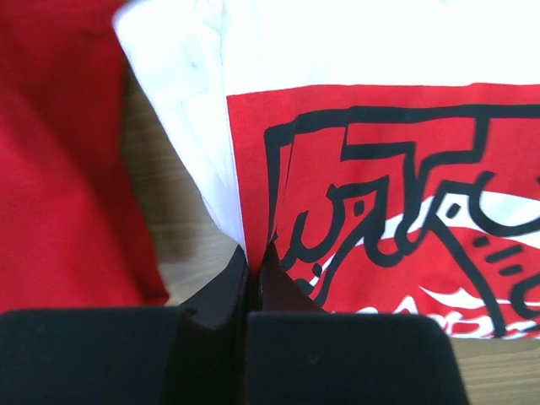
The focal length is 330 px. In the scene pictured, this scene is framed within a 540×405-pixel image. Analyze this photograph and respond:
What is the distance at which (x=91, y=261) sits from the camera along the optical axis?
0.158 meters

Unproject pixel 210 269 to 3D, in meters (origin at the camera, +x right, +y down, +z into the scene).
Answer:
(-0.046, 0.047, 0.248)

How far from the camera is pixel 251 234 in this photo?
12.7cm

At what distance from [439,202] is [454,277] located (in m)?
0.053

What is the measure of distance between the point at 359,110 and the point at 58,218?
158 millimetres

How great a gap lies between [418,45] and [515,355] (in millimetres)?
245

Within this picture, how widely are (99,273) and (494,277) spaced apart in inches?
9.19

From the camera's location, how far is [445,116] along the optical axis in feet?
0.594

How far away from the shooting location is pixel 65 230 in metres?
0.150

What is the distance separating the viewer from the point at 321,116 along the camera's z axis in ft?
0.564

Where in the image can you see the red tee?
[59,152]

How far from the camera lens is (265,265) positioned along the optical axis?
111mm

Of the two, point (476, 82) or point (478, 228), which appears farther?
point (478, 228)

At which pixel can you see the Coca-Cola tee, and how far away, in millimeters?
(380, 169), 188 millimeters

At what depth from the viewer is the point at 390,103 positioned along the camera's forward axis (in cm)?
17.7

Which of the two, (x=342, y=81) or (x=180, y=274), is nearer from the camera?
(x=342, y=81)

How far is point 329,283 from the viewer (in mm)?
199

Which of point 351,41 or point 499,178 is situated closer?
point 351,41

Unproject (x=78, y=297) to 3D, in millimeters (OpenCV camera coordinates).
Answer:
(-91, 43, 153)
